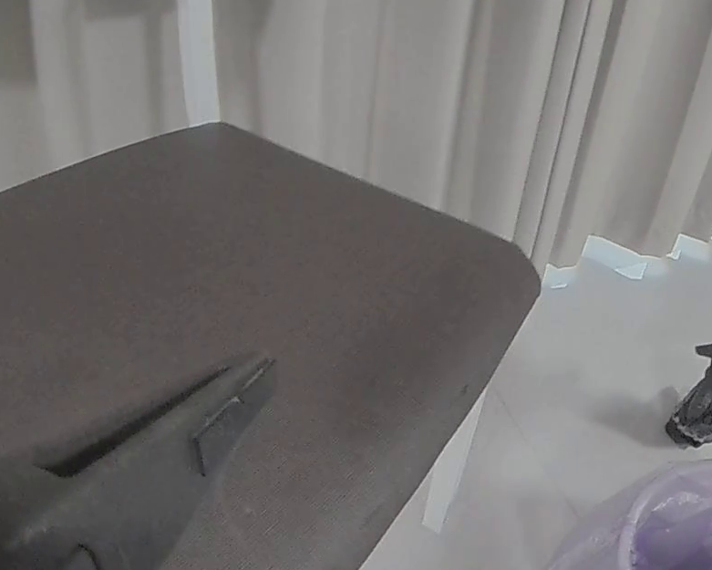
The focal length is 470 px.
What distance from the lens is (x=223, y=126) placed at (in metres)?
0.457

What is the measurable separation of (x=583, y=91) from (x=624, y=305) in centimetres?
49.6

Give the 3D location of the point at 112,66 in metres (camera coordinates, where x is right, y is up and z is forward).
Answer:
(-0.279, 0.217, 0.471)

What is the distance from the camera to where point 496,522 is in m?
0.603

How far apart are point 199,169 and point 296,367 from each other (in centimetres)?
21.9

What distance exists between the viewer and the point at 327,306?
0.275 m

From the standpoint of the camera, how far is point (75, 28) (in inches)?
16.91

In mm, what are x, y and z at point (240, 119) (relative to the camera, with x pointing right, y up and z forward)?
(-161, 210, 614)

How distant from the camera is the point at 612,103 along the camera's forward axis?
0.690 metres

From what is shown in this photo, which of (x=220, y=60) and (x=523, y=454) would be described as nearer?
(x=220, y=60)

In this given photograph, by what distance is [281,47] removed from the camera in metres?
0.513

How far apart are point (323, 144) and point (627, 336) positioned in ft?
2.201

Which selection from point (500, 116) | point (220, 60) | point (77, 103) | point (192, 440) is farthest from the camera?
point (500, 116)

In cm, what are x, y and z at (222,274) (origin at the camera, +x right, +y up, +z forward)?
(-7.9, 0.4, 29.0)

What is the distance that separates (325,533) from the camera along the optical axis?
18.5 centimetres

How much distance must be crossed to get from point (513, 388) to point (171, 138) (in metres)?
0.620

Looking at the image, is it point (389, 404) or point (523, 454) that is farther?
point (523, 454)

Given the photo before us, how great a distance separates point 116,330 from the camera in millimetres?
251

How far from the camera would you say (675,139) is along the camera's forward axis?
774mm

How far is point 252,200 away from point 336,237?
0.251ft

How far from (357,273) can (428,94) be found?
1.273 ft

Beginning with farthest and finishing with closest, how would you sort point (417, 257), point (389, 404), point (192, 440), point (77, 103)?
point (77, 103), point (417, 257), point (389, 404), point (192, 440)

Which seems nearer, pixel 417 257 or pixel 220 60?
pixel 417 257
